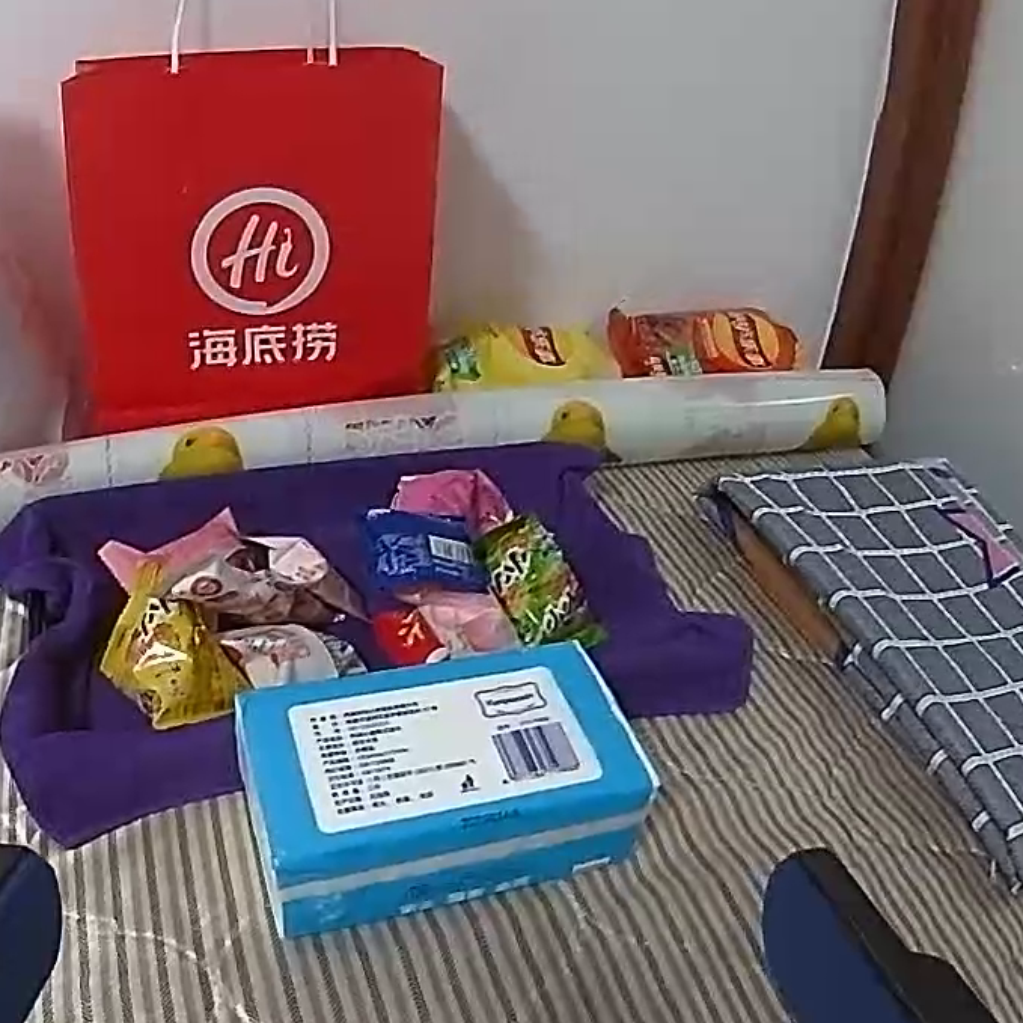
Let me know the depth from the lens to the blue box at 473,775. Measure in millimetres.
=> 353 mm, roughly.
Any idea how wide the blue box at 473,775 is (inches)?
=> That'd be about 3.9 in.
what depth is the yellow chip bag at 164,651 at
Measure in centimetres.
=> Looks like 40.9 cm.
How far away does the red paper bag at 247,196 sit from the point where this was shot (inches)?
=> It's about 20.0 in away.
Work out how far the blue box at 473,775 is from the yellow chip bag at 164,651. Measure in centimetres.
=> approx 15.3 cm
